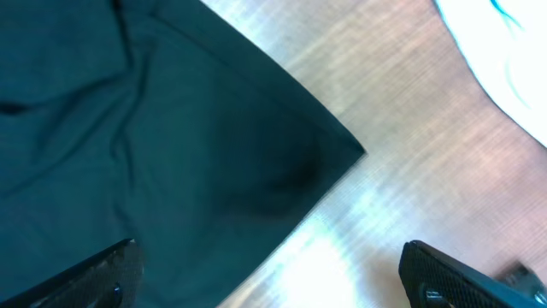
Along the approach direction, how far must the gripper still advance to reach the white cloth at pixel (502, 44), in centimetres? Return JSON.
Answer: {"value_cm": 23.0}
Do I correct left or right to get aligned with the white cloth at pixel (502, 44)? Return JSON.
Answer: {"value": "right"}
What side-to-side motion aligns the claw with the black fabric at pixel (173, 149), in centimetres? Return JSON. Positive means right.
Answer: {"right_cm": -10.1}
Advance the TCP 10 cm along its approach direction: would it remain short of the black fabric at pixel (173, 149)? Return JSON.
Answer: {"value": true}
